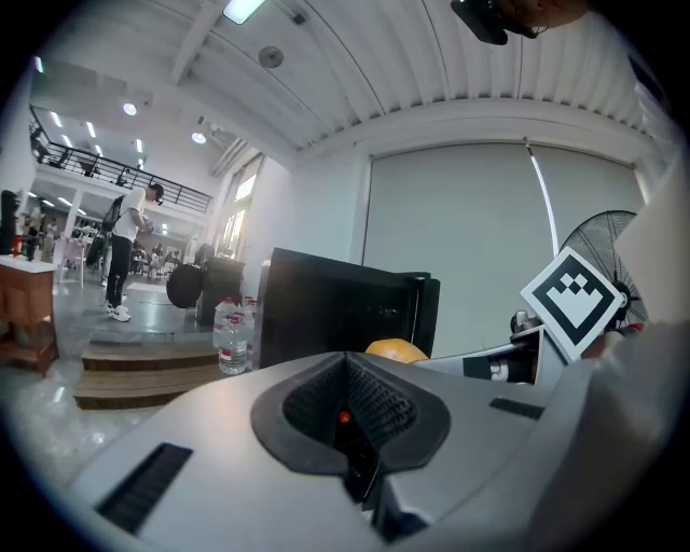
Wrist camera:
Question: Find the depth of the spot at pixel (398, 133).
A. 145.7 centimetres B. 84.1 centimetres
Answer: A.

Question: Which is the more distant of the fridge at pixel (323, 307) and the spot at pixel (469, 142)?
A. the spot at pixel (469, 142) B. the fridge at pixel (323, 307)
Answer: A.

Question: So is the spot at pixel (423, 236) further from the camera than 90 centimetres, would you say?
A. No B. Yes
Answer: B.

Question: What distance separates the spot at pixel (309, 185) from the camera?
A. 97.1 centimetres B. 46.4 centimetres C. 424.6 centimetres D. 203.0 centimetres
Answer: D.

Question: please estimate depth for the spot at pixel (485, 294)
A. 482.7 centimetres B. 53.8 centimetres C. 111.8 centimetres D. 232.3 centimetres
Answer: C.

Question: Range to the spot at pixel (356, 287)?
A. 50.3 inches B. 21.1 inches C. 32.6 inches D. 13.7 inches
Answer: D.

